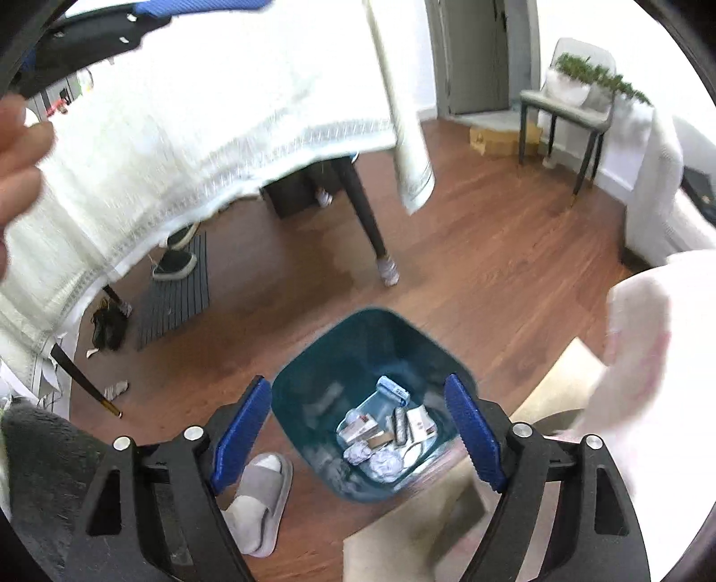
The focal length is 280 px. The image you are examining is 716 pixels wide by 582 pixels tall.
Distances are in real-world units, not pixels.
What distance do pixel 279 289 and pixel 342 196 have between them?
540 mm

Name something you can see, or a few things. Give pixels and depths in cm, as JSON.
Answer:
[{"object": "grey slipper", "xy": [260, 502], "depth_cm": 41.9}, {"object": "dark teal trash bin", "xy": [313, 394], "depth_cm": 46.2}]

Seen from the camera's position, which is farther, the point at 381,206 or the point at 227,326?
the point at 381,206

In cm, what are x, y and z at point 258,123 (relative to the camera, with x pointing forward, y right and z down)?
(31.2, -14.0, -25.2)

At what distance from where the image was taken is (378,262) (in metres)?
0.747

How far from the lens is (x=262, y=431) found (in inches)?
23.01

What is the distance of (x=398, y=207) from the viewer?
1.025 m

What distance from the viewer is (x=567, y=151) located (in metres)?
1.046

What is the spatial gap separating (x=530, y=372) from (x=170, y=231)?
2.617 ft

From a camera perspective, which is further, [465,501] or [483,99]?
[483,99]

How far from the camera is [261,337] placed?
758 mm

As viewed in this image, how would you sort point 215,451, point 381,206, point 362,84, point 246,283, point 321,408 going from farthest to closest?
point 381,206
point 246,283
point 321,408
point 362,84
point 215,451

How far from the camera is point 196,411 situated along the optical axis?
25.12 inches

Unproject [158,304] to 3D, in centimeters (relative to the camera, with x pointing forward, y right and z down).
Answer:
(95.3, -85.0, 1.0)

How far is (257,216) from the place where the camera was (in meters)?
1.189

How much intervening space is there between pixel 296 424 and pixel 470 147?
1628mm

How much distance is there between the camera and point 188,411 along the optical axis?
0.641 m

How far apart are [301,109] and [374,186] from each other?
87.1 cm
